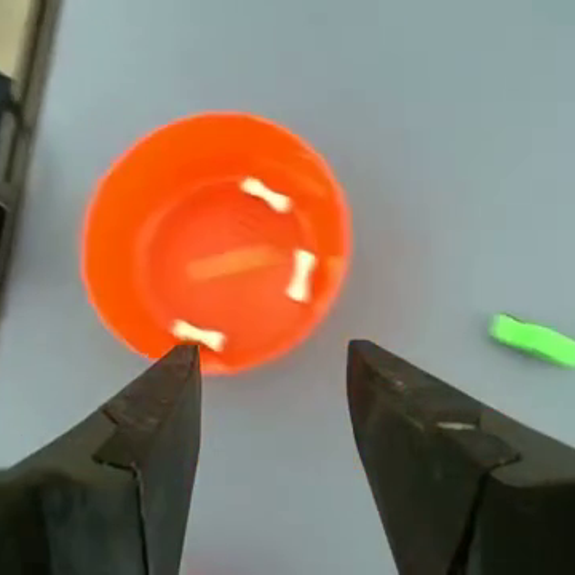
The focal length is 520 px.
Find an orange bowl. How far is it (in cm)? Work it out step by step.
Pixel: (190, 245)
Edges: (193, 325), (251, 115)
Apparent span = sqrt((251 - 193)^2 + (325 - 115)^2) = 218 px
True span ≈ 10.4 cm
Distance from the camera = focal length * true span / apparent span = 520 * 10.4 / 218 = 24.8 cm
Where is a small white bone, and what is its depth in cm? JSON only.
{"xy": [251, 186], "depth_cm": 26.7}
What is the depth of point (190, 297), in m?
0.27
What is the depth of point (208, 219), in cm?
27.2
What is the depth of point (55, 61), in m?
0.32
